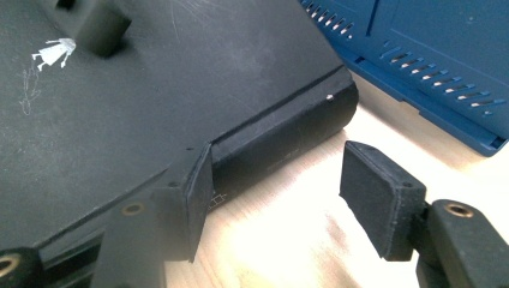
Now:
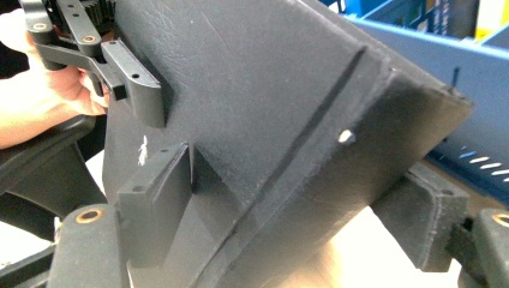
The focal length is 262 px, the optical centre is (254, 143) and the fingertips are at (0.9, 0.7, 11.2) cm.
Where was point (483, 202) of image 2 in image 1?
[399, 109]
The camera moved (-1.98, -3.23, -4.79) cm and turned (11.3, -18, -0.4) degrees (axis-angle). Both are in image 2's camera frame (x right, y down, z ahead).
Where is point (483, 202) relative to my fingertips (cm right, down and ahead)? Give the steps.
Match in image 1: (399, 109)
Lens distortion: small
With the camera's turn undone = (399, 109) rotated by (-11.3, 18, 0.4) degrees = (533, 161)
Shift in x = 533 - 483 = 50 px
Pixels from centre = 533 - 254 = 279 px
Depth = (focal length * move right - pixels from centre * move ahead) / shift = (262 * (-1.98) - 279 * (-4.79)) / 50 = (-518.76 - (-1336.41)) / 50 = 817.65 / 50 = 16.4 cm
Right of the camera: about 14.5 cm
Down from the camera: about 3.7 cm
From the fingertips = (right, down, depth) - fingertips = (14.5, 3.7, 16.4) - (0.9, 0.7, 11.2) = (13.6, 3.0, 5.2) cm
Is that point where the fingertips would close? no
